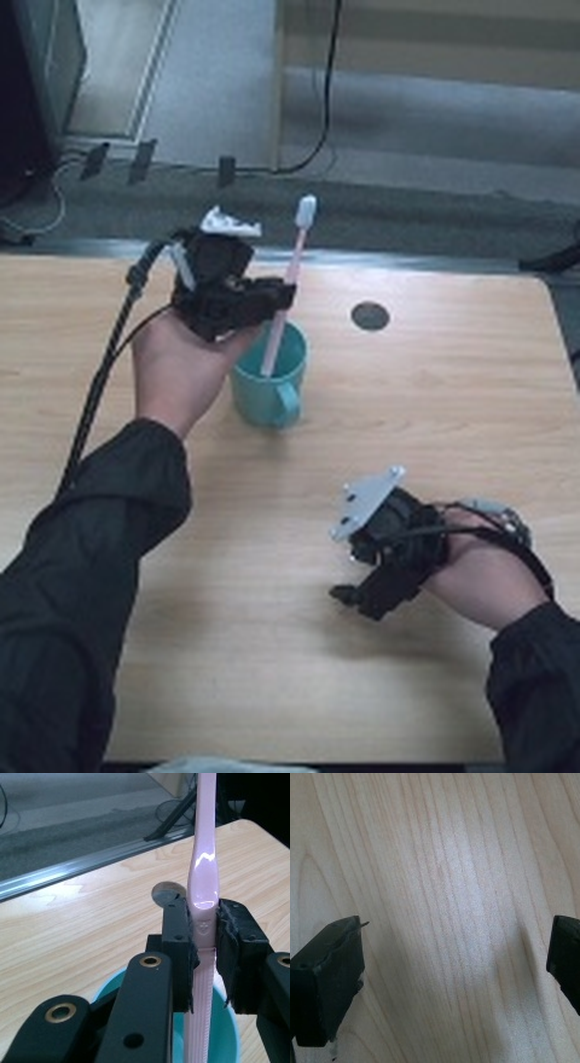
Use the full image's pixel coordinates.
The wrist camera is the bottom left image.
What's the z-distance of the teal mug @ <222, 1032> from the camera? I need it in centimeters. In camera coordinates, the teal mug @ <222, 1032> has a depth of 16.1 cm.
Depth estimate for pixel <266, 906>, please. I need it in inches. In this image, the depth of pixel <266, 906> is roughly 13.8 in.
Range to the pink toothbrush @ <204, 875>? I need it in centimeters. The pink toothbrush @ <204, 875> sits 9.3 cm from the camera.
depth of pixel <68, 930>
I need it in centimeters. From the viewpoint of this photo, pixel <68, 930> is 29.9 cm away.
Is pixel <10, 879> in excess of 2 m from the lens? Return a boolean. false
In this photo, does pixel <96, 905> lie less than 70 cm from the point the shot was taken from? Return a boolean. true
